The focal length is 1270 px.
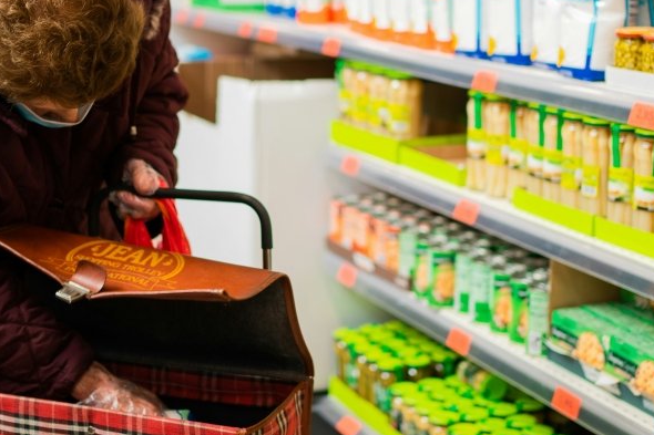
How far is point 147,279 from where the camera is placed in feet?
5.91

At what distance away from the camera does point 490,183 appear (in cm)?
314

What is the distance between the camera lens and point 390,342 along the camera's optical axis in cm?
378

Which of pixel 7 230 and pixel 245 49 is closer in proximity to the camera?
pixel 7 230

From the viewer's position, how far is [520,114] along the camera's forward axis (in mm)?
3015

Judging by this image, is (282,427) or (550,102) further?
(550,102)

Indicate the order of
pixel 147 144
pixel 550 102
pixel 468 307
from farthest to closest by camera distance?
1. pixel 468 307
2. pixel 550 102
3. pixel 147 144

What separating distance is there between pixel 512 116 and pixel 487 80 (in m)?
0.14

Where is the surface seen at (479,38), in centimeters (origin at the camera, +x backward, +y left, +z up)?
(-314, -38, 44)

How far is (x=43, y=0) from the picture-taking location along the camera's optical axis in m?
1.62

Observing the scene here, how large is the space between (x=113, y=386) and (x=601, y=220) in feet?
4.05

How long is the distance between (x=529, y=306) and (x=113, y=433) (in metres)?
1.48

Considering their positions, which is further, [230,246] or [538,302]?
[230,246]

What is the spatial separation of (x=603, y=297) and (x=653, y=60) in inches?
27.9

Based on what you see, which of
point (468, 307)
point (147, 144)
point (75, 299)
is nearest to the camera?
point (75, 299)

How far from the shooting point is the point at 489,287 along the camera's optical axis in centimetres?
316

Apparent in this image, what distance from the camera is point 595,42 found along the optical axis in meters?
2.70

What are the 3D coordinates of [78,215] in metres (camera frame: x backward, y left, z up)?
(-2.22, 0.44, 0.00)

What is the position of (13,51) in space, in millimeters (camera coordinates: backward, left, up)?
(-1636, 407, 216)

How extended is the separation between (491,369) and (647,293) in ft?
2.11

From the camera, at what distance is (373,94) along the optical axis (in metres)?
3.67

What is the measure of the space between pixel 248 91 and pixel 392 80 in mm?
447

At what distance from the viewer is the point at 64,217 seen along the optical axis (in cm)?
218
